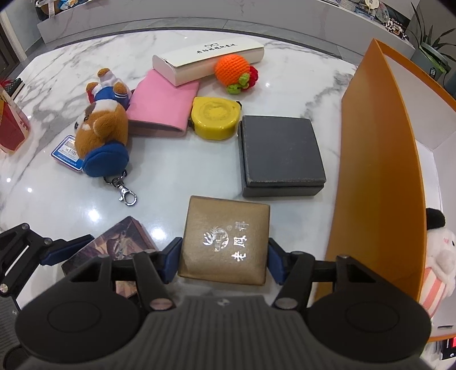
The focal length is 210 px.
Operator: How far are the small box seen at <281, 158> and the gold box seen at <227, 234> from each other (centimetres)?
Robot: roughly 8.7cm
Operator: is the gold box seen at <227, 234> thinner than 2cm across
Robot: no
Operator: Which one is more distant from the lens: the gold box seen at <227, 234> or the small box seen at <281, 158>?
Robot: That would be the small box.
